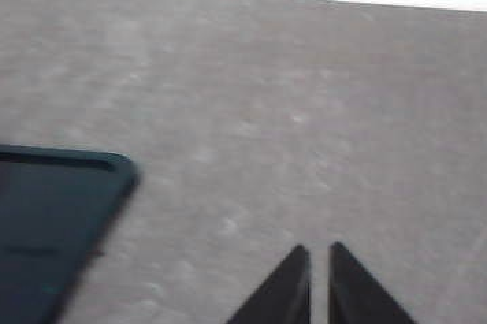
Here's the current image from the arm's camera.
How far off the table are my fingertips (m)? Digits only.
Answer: 0.165
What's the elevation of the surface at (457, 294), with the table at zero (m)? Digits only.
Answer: 0.000
